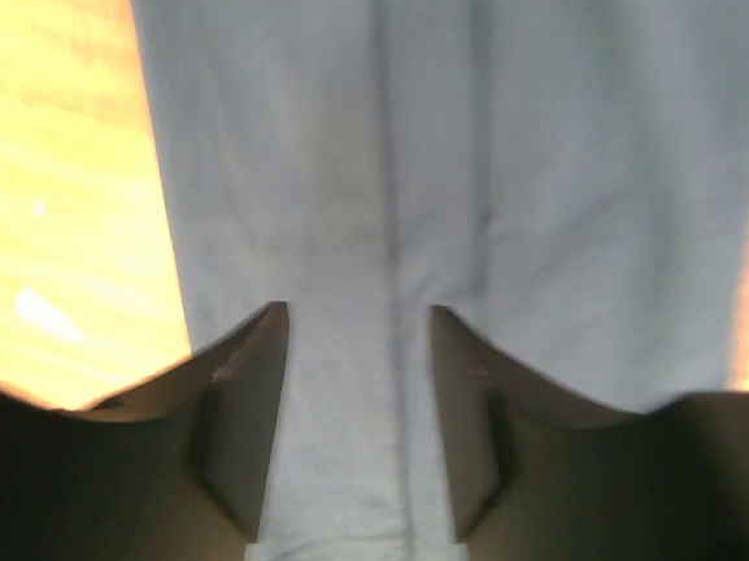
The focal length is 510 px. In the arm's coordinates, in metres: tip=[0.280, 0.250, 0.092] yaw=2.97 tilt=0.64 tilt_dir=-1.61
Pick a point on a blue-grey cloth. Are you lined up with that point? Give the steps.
Blue-grey cloth: at (506, 133)
Where the gripper would land, going straight down: (376, 254)
Gap right in the picture ≈ 0.053 m
Gap up in the picture ≈ 0.053 m
Picture right, in the arm's axes = (cos(yaw), sin(yaw)) = (cos(2.97), sin(2.97)) = (-0.985, 0.171)
Picture up, in the arm's axes = (-sin(yaw), cos(yaw)) = (-0.171, -0.985)
Move = gap right × picture right + gap up × picture up = 0.053 × (-0.985, 0.171) + 0.053 × (-0.171, -0.985) = (-0.061, -0.043) m
Target = tip + move = (0.280, 0.250) + (-0.061, -0.043) = (0.219, 0.207) m
Length of the move = √((-0.061)² + (-0.043)²) = 0.075 m
Lined up (within 0.02 m)? 0.075 ≥ 0.02, so no
